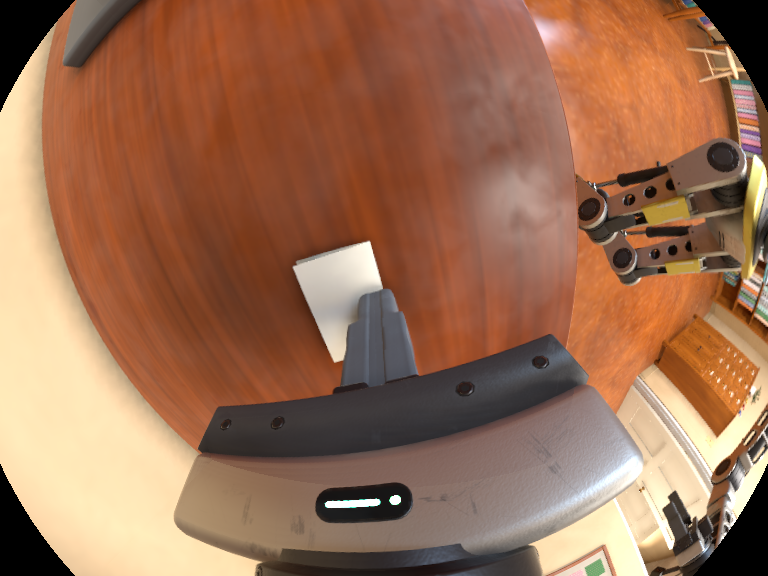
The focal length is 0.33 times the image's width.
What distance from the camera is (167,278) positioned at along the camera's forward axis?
0.14 metres

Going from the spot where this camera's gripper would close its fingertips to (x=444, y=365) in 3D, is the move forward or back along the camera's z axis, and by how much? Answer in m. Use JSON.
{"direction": "forward", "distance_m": 0.030}

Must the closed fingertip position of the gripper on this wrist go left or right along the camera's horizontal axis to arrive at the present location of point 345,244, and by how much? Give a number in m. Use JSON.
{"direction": "left", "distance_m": 0.019}

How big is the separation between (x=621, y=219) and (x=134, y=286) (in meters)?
0.80

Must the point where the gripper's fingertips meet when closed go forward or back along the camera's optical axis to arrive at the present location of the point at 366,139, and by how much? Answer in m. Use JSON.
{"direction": "back", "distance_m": 0.036}

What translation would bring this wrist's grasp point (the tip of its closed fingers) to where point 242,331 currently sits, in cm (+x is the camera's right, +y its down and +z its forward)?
(-10.0, 2.1, 1.1)

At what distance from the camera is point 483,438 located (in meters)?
0.04

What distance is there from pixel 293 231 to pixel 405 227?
0.208 feet

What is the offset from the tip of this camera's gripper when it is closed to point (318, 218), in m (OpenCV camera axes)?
(-0.033, -0.049, -0.019)

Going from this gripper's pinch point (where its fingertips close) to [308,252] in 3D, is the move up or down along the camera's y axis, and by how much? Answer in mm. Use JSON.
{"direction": "up", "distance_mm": 31}

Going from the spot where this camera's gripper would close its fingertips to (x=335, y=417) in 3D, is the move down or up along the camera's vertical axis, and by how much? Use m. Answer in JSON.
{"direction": "down", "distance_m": 0.022}

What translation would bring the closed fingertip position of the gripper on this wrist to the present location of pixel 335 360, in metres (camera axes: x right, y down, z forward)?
(-0.029, 0.038, 0.010)

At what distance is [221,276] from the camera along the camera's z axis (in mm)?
145

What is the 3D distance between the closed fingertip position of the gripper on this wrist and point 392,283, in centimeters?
1.5

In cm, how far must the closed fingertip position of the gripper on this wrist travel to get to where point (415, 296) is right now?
2.3

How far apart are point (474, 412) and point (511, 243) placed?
0.12 meters

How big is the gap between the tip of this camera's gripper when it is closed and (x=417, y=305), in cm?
2.5

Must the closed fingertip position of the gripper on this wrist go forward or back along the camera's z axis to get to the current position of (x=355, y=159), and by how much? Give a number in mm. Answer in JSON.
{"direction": "back", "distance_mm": 31}

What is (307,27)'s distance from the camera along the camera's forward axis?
0.273 ft

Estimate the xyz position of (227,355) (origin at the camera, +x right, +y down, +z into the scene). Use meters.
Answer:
(-0.126, 0.054, 0.173)
